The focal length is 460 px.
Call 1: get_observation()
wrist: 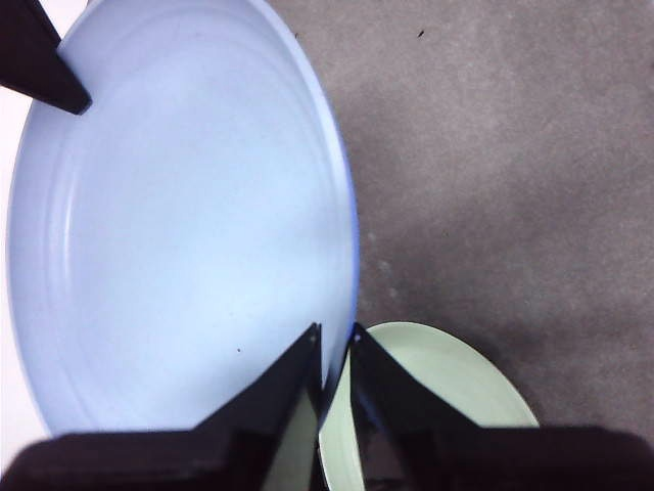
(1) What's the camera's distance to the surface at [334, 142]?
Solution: 127 mm.
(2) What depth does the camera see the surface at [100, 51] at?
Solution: 178 mm.
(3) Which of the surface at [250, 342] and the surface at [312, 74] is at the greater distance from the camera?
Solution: The surface at [250, 342].
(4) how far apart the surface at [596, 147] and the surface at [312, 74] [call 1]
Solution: 196 mm.
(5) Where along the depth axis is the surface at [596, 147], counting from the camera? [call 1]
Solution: 260 mm.
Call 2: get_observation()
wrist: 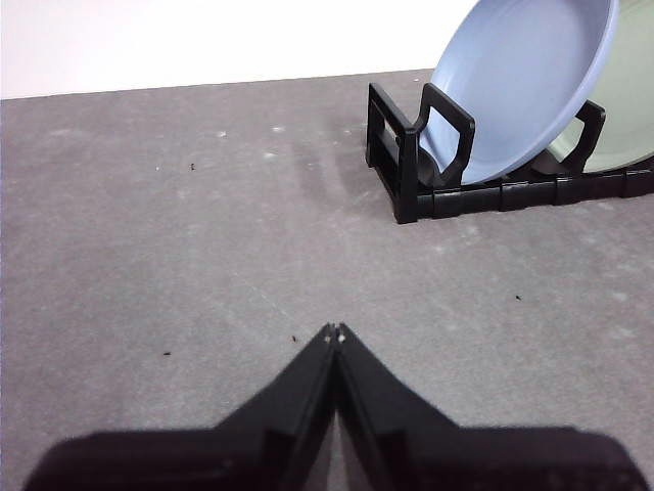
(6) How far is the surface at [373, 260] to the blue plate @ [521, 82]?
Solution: 195 mm.
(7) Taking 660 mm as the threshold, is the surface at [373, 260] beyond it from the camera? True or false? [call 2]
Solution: False.
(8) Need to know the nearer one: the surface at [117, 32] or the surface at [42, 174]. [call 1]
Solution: The surface at [117, 32].
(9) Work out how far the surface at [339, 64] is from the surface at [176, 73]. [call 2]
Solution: 238 mm.
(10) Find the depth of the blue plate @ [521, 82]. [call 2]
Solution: 379 mm.
